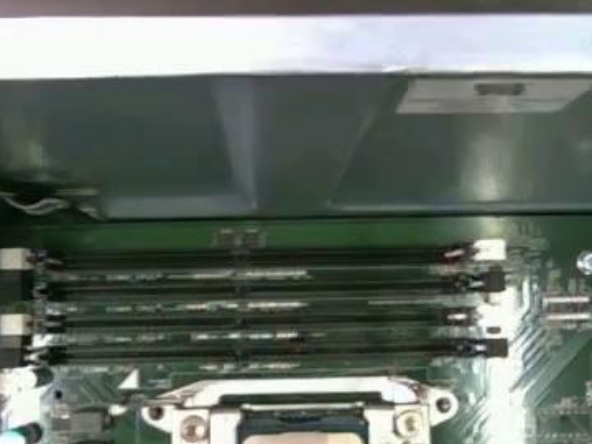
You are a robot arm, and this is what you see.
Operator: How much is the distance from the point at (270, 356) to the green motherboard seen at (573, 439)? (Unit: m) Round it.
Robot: 0.10 m
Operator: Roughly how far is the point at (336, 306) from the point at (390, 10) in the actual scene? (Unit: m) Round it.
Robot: 0.15 m
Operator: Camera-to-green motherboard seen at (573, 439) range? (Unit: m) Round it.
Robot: 0.21 m
